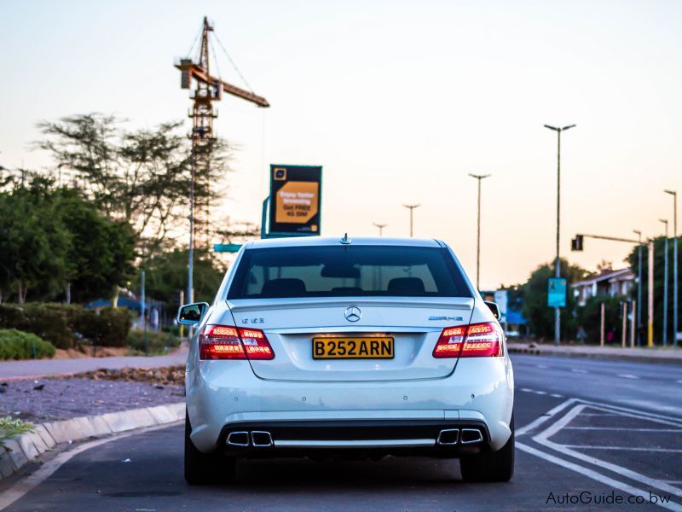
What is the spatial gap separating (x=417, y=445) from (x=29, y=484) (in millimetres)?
2823

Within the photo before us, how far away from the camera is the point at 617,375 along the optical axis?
2977 cm

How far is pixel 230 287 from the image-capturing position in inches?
321

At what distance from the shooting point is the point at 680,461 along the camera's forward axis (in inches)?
404

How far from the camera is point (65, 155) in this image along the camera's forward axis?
2884 inches

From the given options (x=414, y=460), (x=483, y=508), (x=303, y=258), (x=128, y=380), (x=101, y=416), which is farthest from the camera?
(x=128, y=380)

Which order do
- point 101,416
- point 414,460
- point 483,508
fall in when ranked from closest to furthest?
point 483,508
point 414,460
point 101,416

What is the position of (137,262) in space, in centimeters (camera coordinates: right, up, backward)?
(-1173, -37, -7394)

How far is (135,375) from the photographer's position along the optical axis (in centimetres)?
2148

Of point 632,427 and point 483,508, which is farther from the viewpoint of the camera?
point 632,427

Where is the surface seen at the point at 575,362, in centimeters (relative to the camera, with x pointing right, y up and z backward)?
(797, -360, -4350)

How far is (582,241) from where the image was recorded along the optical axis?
6306 cm

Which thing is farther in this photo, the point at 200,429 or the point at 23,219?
the point at 23,219

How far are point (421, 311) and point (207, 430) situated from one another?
146 centimetres

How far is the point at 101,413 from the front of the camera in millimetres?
13773

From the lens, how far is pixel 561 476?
895cm

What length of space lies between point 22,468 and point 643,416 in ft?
28.1

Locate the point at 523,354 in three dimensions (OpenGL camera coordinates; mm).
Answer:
(8162, -4415, -57469)

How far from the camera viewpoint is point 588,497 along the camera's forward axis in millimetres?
7738

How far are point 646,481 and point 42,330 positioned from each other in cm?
2644

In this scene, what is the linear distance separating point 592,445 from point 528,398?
8469mm

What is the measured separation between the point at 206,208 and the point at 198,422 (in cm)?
7268

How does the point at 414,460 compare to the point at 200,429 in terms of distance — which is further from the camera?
the point at 414,460
